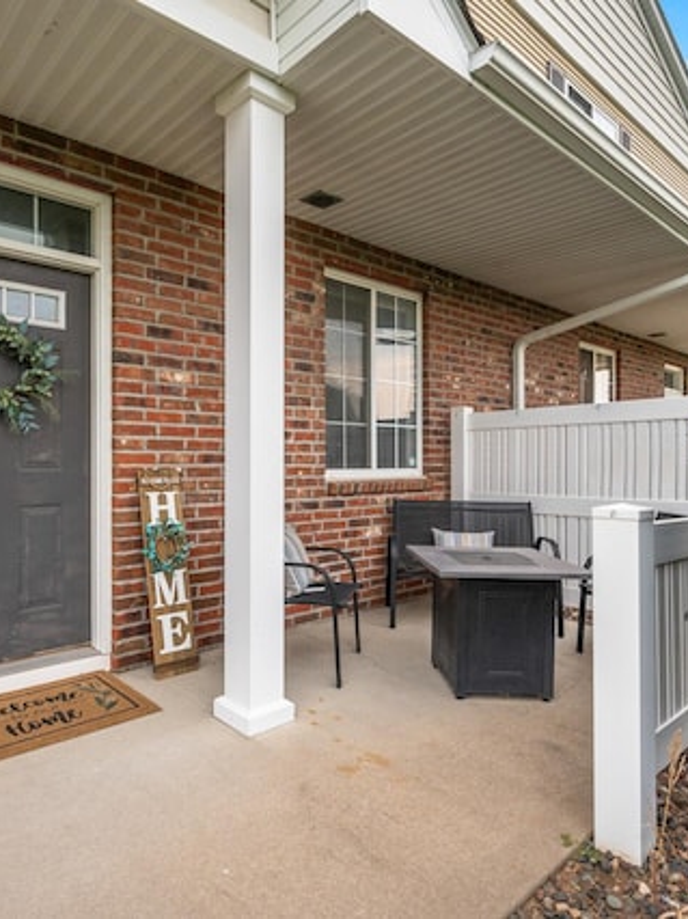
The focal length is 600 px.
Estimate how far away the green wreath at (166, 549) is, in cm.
318.2
